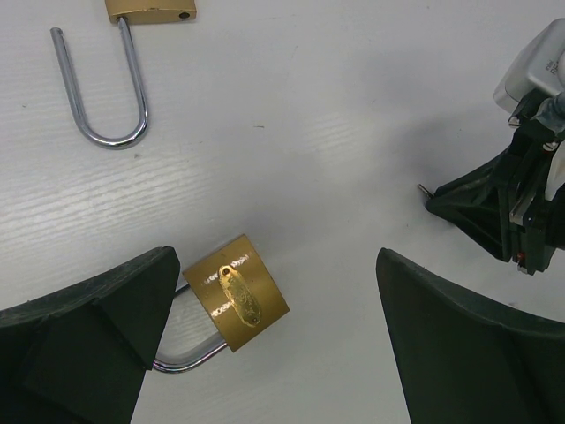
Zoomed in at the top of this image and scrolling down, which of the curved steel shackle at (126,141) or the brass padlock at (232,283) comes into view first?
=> the curved steel shackle
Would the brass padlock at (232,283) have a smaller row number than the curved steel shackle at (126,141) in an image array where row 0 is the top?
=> no
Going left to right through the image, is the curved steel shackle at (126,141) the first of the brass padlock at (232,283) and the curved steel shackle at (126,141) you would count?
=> yes
